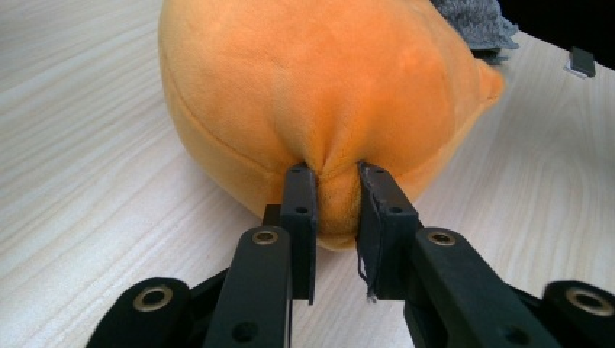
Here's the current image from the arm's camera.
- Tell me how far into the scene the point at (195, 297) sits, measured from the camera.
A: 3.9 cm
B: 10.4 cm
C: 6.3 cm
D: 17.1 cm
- C
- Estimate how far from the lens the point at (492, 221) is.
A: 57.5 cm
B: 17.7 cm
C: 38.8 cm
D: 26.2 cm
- B
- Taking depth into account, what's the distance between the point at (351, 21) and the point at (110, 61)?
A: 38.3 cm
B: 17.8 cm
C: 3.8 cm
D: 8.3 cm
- B
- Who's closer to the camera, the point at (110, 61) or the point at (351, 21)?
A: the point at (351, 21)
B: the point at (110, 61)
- A
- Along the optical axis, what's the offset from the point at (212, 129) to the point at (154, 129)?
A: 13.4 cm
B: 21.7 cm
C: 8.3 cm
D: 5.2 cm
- C
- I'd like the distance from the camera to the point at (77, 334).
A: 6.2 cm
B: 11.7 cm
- B
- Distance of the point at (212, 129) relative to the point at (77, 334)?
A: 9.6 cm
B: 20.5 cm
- A
